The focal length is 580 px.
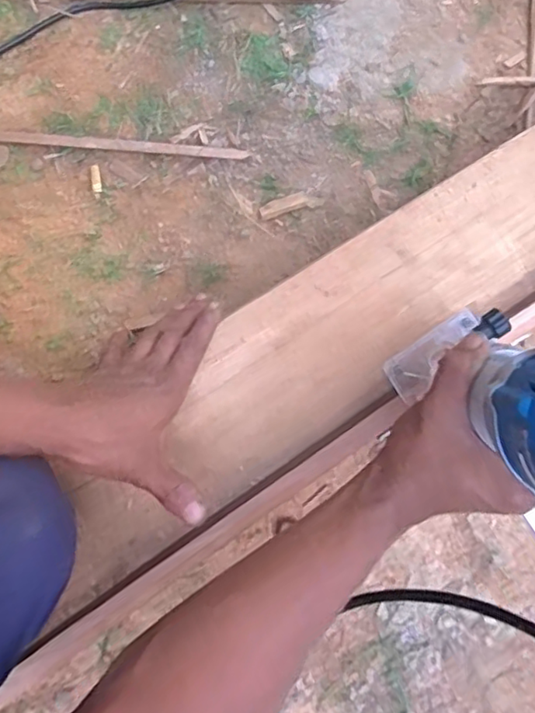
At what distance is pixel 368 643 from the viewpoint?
612 millimetres

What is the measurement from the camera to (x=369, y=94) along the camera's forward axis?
22.63 inches

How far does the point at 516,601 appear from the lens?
23.89 inches

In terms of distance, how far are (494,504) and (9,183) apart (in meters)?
0.520

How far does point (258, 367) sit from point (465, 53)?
41.3 cm

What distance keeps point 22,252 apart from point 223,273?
0.202 meters

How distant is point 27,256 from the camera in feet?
1.924

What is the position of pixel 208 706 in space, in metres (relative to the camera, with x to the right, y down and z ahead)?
(-0.031, 0.182, 0.386)

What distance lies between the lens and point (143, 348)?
50.5 centimetres

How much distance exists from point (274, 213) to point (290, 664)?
1.227 feet

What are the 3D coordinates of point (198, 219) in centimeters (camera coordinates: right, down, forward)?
(-7.2, -14.9, 59.2)

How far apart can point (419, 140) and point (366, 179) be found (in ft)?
0.238

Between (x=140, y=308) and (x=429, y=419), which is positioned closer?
(x=429, y=419)

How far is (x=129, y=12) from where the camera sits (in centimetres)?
57.0

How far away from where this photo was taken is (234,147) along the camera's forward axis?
0.580m

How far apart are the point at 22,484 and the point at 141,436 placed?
7.9 centimetres

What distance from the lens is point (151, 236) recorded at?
0.593m

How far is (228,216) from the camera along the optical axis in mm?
591

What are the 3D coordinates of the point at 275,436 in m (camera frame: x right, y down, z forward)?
(0.008, 0.058, 0.529)
